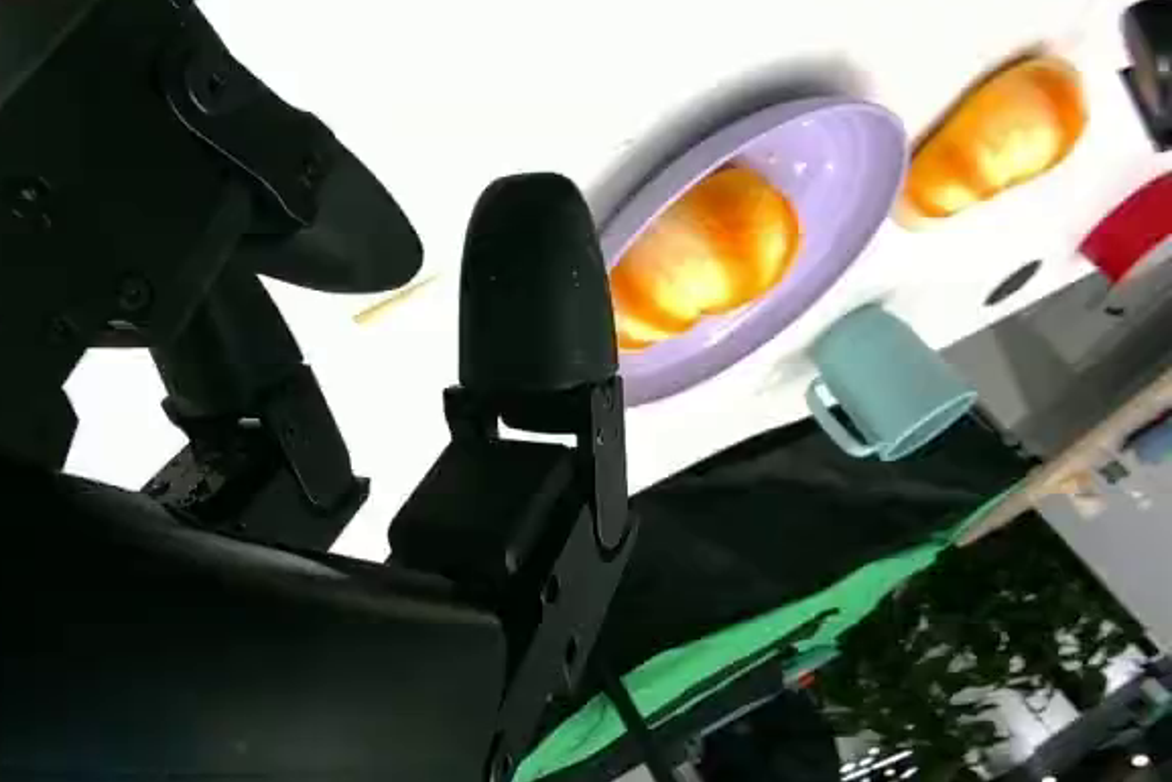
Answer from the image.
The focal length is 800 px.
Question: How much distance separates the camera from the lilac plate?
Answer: It's about 0.398 m away.

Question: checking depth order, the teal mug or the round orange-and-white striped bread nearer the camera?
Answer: That's the round orange-and-white striped bread.

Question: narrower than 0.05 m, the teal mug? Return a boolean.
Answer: False

